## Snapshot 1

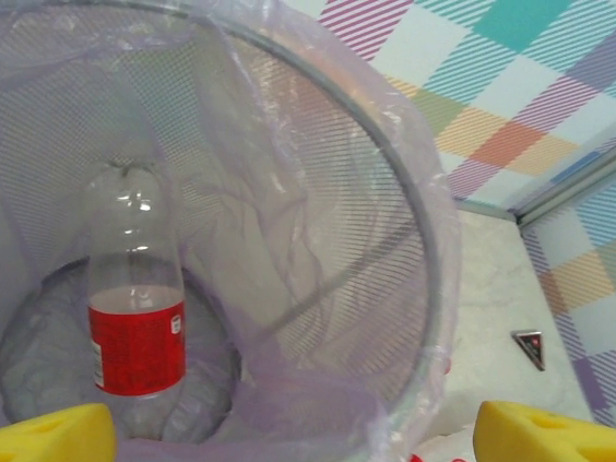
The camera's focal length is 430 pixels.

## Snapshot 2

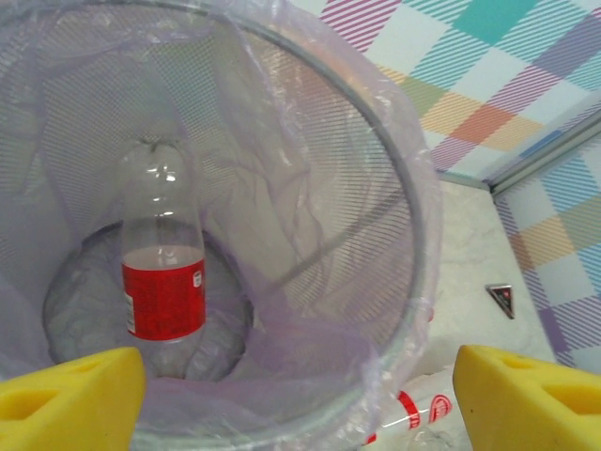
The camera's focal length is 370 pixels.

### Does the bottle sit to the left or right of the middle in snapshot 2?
left

